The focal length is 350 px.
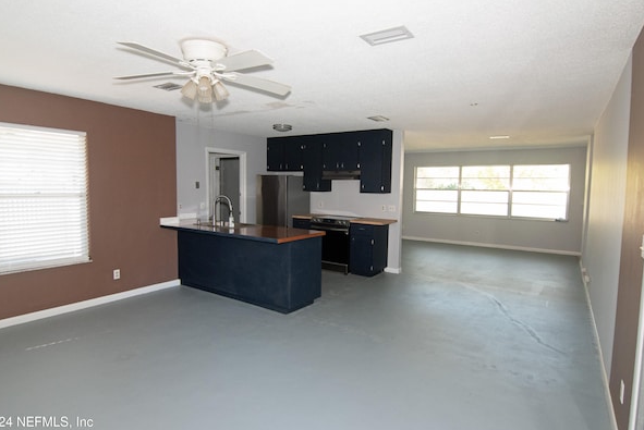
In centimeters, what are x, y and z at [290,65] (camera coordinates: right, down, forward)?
(-26, -122, 285)

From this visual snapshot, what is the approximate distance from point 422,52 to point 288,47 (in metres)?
0.96

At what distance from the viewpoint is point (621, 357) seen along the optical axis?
7.14 ft

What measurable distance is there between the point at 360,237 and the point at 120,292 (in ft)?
11.7

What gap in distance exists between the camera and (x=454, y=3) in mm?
1849

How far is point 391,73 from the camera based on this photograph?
3.01 metres

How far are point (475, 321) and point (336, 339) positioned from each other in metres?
1.69

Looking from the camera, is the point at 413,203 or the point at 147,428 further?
the point at 413,203

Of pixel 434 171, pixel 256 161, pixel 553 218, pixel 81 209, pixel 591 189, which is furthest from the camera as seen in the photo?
pixel 434 171

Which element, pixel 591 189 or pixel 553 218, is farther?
pixel 553 218

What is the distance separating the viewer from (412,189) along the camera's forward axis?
10.1 metres

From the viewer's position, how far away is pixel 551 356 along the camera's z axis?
3.21 m

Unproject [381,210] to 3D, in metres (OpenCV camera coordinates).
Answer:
(1.09, -0.08, 6.40)

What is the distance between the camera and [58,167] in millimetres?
3965

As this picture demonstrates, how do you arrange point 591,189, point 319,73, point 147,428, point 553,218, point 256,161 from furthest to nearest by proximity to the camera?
point 553,218, point 256,161, point 591,189, point 319,73, point 147,428

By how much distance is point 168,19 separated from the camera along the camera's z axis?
206 cm

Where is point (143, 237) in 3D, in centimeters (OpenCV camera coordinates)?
(-246, 31, 483)

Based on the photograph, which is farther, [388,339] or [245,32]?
[388,339]

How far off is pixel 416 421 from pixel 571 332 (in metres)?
2.52

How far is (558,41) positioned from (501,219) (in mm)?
7252

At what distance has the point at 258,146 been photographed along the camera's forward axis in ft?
23.1

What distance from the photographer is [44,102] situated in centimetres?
380

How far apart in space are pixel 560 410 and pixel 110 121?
5.32 m
